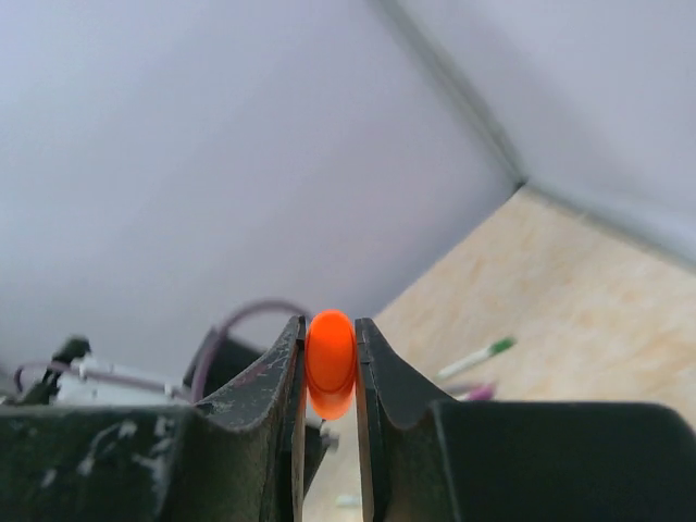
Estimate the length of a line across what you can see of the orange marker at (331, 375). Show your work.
Real span: about 3.2 cm
Edge pixels: (331, 310), (331, 419)
Apparent span = 419 - 310 = 109 px
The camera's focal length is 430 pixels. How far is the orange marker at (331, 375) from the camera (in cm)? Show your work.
Distance from the camera = focal length * real span / apparent span = 430 * 3.2 / 109 = 12.6 cm
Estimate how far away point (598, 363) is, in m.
0.471
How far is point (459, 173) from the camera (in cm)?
83.6
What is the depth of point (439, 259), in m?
0.836
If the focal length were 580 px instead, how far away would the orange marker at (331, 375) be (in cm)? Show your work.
Distance from the camera = focal length * real span / apparent span = 580 * 3.2 / 109 = 17.0 cm
